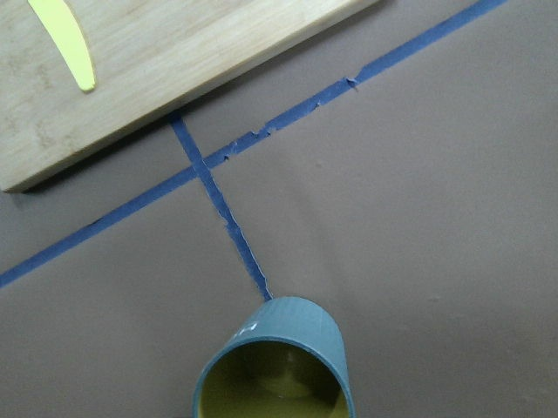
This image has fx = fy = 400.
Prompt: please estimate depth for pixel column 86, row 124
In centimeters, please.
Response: Approx. 29.9 centimeters.

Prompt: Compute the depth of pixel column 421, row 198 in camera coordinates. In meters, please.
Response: Approx. 0.288 meters.

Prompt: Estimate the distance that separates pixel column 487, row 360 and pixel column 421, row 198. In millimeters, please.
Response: Approx. 123 millimeters.

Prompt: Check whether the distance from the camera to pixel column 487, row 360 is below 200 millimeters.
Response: No.

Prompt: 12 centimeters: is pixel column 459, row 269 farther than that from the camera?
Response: Yes.

